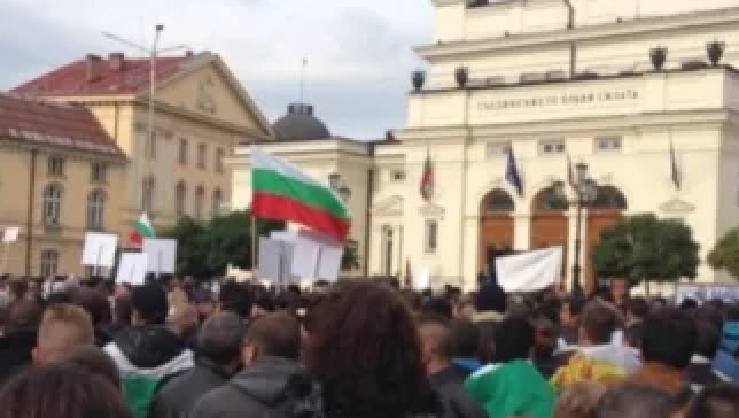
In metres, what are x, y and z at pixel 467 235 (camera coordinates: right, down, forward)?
(4.02, 1.09, 57.23)

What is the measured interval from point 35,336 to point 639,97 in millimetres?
46804

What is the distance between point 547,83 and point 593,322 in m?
47.1

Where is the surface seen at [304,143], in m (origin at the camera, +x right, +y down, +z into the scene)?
(-3.02, -3.01, 64.22)

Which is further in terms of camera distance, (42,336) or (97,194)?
(97,194)

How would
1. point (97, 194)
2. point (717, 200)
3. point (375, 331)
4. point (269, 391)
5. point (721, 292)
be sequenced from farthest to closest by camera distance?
point (97, 194) > point (717, 200) > point (721, 292) > point (269, 391) > point (375, 331)

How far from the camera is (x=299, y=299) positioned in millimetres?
13641

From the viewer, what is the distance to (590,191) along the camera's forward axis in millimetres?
50888

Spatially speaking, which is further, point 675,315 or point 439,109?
point 439,109

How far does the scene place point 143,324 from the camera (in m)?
8.69

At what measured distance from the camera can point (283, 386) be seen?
4.79 metres

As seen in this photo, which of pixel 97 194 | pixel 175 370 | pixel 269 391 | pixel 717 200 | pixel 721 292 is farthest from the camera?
pixel 97 194

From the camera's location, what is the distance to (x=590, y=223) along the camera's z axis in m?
53.0

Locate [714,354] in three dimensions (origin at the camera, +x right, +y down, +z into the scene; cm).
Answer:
(221, 93, 886)

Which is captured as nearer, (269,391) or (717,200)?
(269,391)

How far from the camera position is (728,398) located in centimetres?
334

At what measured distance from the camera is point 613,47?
60.5 metres

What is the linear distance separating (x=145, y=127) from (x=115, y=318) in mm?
63200

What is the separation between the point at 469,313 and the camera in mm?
11746

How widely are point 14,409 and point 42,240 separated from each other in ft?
219

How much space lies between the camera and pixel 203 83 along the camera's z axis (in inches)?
3117

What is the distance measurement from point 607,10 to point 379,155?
473 inches

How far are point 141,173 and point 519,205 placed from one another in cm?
2510
